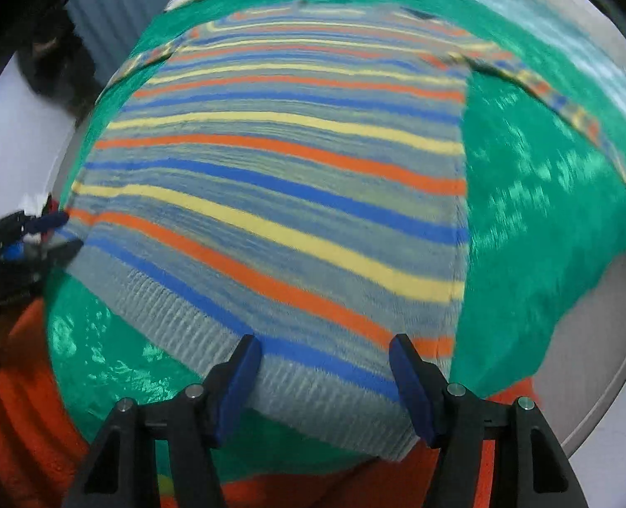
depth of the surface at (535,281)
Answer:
It's roughly 9.4 cm from the lens.
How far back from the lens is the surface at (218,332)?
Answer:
Estimated at 10.6 cm.
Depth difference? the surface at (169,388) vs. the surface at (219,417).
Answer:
By about 3.2 cm.
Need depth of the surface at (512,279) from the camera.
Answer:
It's roughly 9.7 cm from the lens.
